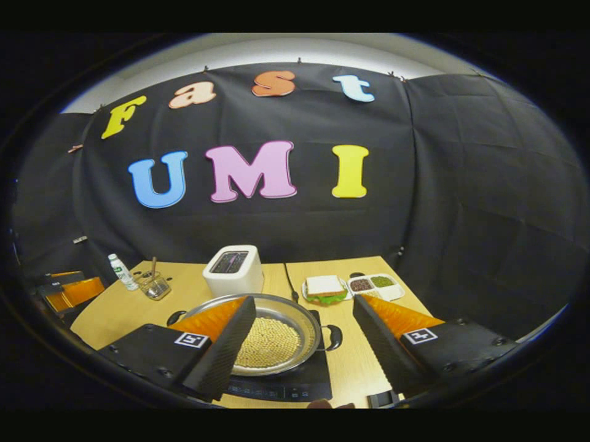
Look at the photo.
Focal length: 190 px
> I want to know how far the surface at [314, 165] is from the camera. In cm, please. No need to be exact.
Estimated at 69 cm.
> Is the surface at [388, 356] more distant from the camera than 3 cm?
yes
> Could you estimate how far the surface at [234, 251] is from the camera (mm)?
Its depth is about 551 mm.
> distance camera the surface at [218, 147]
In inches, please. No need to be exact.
Around 25 in.
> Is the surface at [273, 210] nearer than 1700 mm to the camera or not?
yes
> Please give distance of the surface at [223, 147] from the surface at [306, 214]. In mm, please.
Close to 465 mm.
